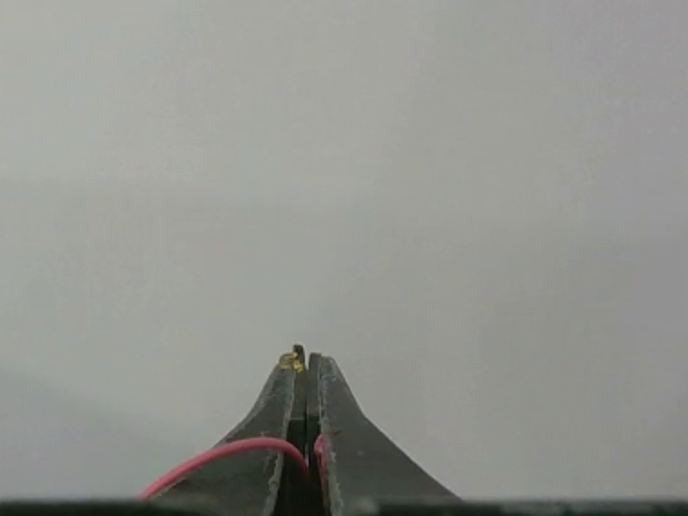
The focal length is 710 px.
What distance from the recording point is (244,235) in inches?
18.58

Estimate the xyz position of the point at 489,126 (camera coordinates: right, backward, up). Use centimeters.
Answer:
(8.2, -40.5, 7.4)

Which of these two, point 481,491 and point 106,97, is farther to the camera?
point 481,491

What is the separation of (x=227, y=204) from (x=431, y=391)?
0.19 metres

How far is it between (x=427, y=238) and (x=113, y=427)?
32.7cm

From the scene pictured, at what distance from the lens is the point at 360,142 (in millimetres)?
425

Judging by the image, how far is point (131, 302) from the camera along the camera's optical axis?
520mm

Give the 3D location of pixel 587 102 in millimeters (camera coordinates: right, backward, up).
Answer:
(131, -389, 84)

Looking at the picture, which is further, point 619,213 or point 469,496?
point 469,496

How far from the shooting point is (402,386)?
1.671 feet

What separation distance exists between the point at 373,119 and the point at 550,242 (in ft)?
0.43

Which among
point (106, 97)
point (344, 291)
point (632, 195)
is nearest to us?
point (632, 195)

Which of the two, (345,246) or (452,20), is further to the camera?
(345,246)

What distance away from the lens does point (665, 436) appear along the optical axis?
19.11 inches

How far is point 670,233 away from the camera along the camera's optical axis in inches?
16.33

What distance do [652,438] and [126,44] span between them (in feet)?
1.41

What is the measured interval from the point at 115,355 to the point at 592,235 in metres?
0.36

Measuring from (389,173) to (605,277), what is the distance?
0.479ft

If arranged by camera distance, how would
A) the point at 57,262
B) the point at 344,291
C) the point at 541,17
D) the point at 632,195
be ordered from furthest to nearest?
the point at 57,262 > the point at 344,291 > the point at 632,195 > the point at 541,17

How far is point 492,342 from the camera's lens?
1.560 feet

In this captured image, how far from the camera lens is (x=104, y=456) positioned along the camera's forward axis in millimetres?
612

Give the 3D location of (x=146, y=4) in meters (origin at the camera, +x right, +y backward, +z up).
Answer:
(-0.114, -0.408, 0.146)

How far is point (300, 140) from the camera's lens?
43.2cm
